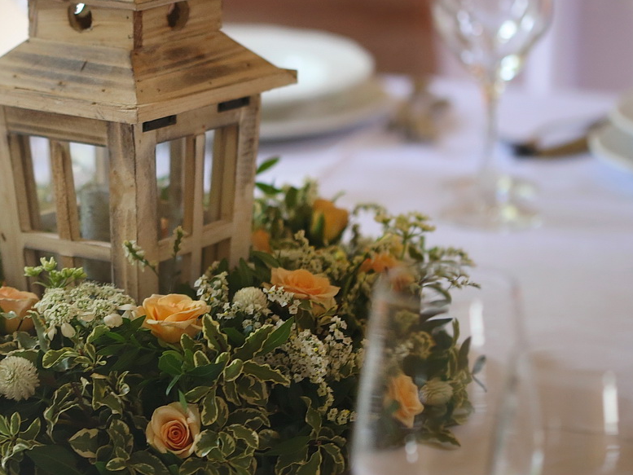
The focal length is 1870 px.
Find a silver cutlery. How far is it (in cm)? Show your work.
Pixel: (556, 139)
Edge pixels: (511, 151), (608, 120)
Size in the image = √((608 - 511)² + (151 - 120)²) = 102 px
Actual size ≈ 7.6 cm
Depth = focal length · actual size / size in the image = 1870 · 7.6 / 102 = 139.3 cm
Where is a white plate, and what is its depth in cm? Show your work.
Pixel: (305, 58)
Edge pixels: (222, 30), (370, 77)
Size in the image = √((370 - 222)² + (77 - 30)²) = 155 px
Actual size ≈ 12.4 cm
Depth = focal length · actual size / size in the image = 1870 · 12.4 / 155 = 149.6 cm
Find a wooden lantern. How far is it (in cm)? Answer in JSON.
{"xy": [125, 103], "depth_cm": 96.5}
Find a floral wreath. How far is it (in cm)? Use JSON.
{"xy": [112, 358], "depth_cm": 95.8}
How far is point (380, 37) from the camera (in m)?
1.908
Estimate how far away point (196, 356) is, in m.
0.943
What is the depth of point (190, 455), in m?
0.941
